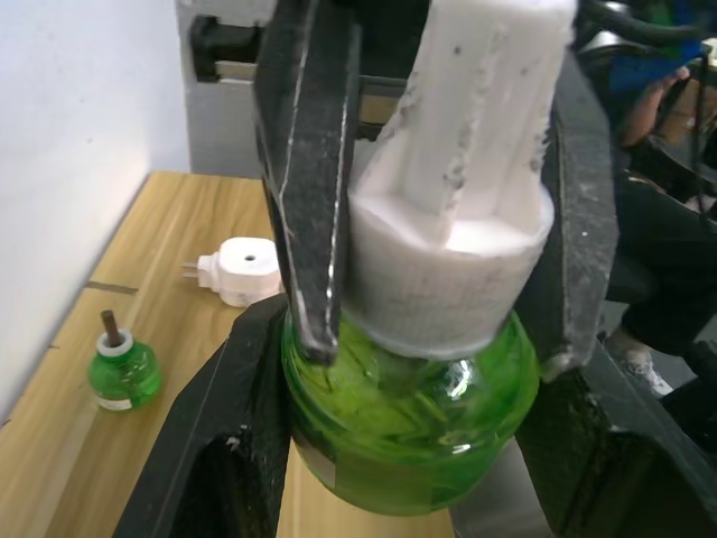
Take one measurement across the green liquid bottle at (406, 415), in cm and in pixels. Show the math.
Actual size ≈ 3.5 cm
Edges: (291, 416), (526, 414)
Size in the image = √((526 − 291)² + (416 − 414)²) = 235 px
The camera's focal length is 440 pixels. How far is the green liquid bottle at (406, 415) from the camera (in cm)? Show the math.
Distance from the camera = focal length × actual size ÷ size in the image = 440 × 3.5 ÷ 235 = 6.6 cm
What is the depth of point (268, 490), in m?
0.064
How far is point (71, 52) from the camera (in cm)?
36.0
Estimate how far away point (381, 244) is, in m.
0.054
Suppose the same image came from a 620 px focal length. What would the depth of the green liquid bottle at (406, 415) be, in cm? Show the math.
Distance from the camera = focal length × actual size ÷ size in the image = 620 × 3.5 ÷ 235 = 9.2 cm
